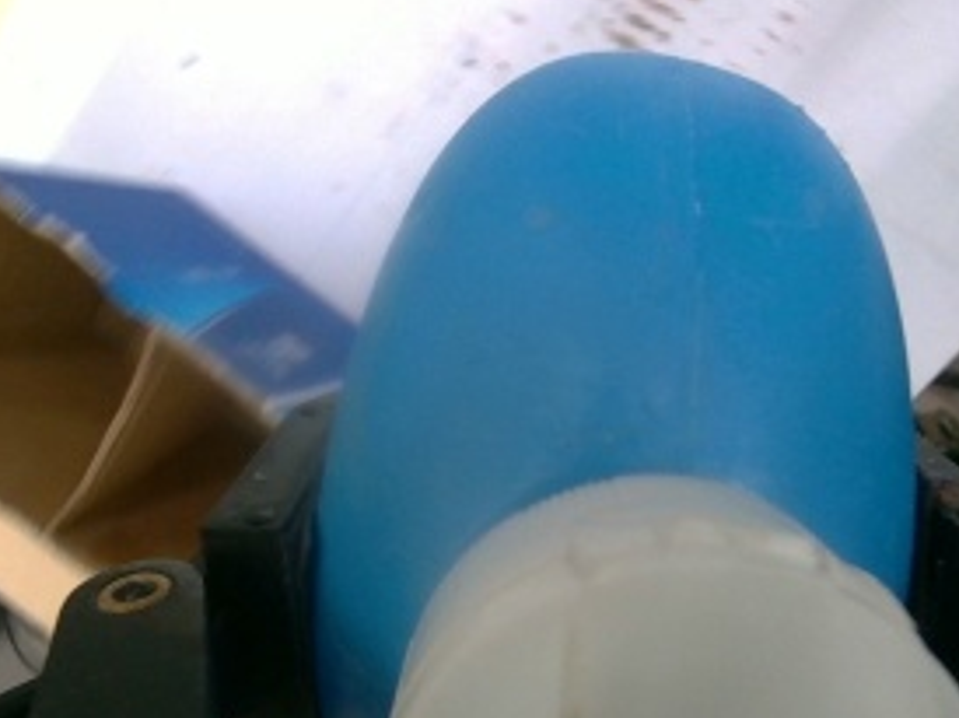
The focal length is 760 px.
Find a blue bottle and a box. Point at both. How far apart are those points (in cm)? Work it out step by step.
Blue bottle: pixel (635, 320), depth ≈ 7.4 cm
Box: pixel (78, 337), depth ≈ 41.4 cm
Offset across the image ≈ 24.7 cm
Depth offset = 41.4 - 7.4 = 34.0 cm
Total distance = √(offset across the image² + depth offset²) = √(24.7² + 34.0²) = 42.0 cm
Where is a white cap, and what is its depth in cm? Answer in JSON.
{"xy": [666, 663], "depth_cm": 5.0}
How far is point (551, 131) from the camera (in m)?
0.084
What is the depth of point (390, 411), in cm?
7.8
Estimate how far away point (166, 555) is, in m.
0.320
